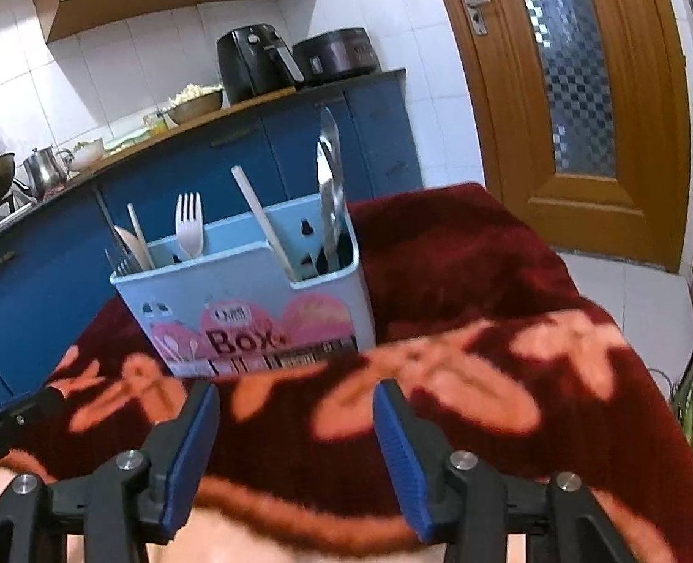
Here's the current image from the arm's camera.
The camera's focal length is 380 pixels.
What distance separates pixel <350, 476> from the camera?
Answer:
It's 18.6cm away.
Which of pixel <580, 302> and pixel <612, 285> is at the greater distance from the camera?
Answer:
Farther: pixel <612, 285>
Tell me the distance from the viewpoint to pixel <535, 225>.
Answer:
Pixel <535, 225> sits about 138.1cm away.
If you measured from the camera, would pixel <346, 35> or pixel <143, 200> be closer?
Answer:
Going with pixel <143, 200>.
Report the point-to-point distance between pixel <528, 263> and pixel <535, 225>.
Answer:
Approximately 125.1cm.
